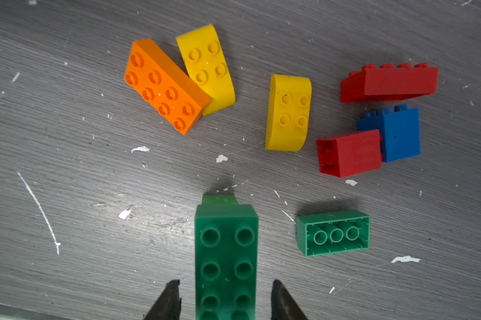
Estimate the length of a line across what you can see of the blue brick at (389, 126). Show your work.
Actual span: about 4.2 cm
Opposite edges: (385, 108), (398, 159)
Span in the image = sqrt((398 - 385)^2 + (159 - 108)^2) = 53 px
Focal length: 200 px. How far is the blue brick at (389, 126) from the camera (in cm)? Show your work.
Distance = focal length * actual span / span in the image = 200 * 4.2 / 53 = 15.8 cm
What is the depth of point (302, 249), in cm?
19.0
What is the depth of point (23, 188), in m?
0.18
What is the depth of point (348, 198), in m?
0.20
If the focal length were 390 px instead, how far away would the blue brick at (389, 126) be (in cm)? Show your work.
Distance = focal length * actual span / span in the image = 390 * 4.2 / 53 = 30.9 cm
